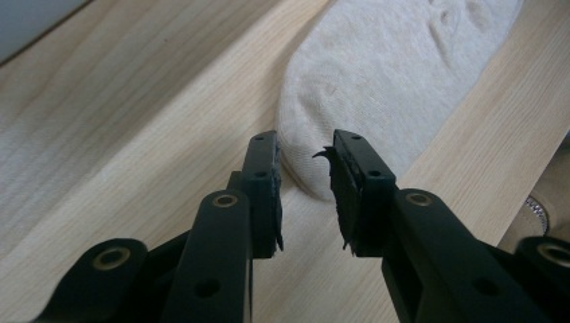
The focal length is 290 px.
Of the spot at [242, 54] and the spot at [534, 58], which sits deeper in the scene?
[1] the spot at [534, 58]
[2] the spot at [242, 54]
[1]
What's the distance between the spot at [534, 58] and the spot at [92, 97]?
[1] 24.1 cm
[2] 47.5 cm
[1]
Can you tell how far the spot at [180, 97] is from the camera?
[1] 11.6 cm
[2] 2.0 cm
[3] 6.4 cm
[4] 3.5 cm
[1]
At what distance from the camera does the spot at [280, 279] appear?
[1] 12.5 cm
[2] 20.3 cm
[1]
